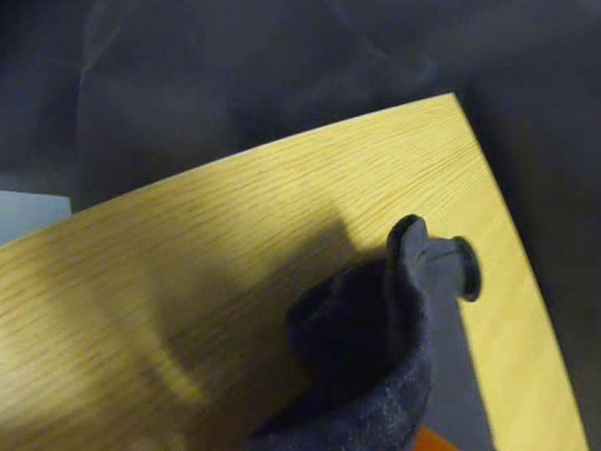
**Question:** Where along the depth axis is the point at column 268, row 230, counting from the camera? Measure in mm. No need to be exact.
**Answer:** 176

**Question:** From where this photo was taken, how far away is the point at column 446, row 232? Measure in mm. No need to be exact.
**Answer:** 297

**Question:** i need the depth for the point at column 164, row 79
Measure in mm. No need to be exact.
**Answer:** 514

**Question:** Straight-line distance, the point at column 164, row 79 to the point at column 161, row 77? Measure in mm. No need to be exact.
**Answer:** 6

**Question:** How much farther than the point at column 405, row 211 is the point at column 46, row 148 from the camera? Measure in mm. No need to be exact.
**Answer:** 406

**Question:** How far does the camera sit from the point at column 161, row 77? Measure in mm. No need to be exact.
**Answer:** 513

